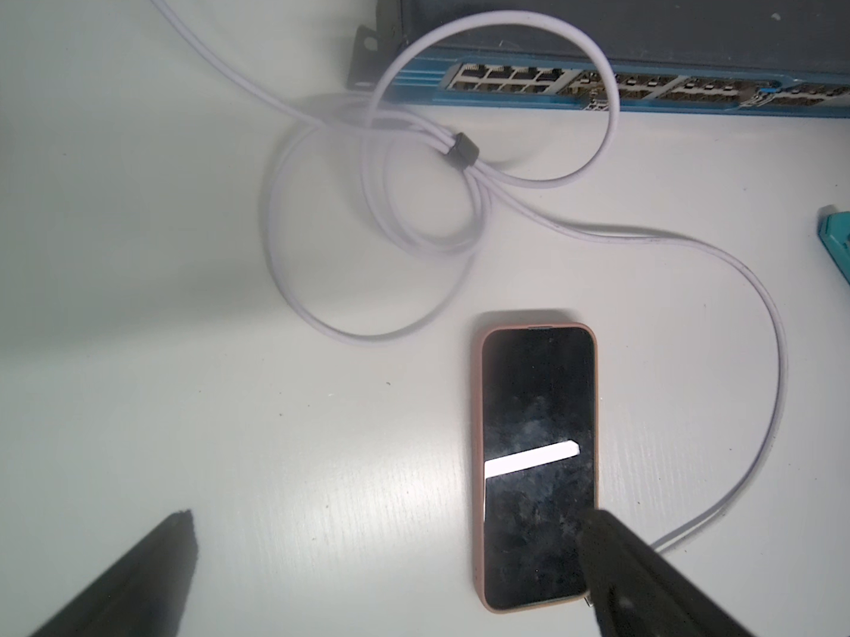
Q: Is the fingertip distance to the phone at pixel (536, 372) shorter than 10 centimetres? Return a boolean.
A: false
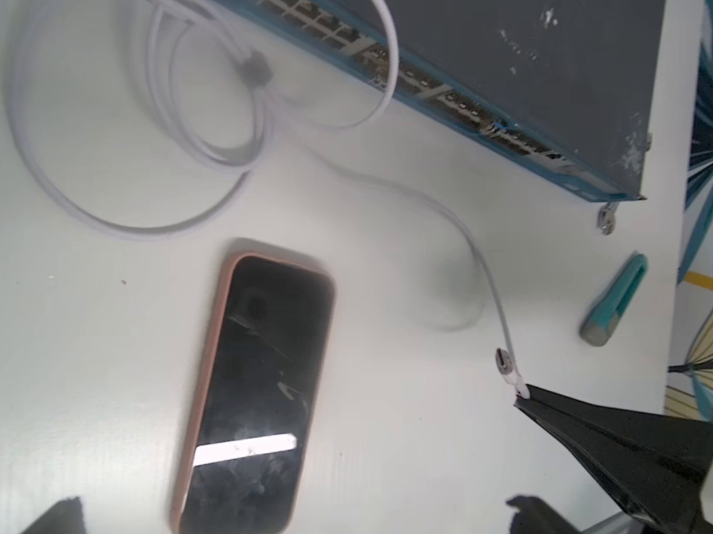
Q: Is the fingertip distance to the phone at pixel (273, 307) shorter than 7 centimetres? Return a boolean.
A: false
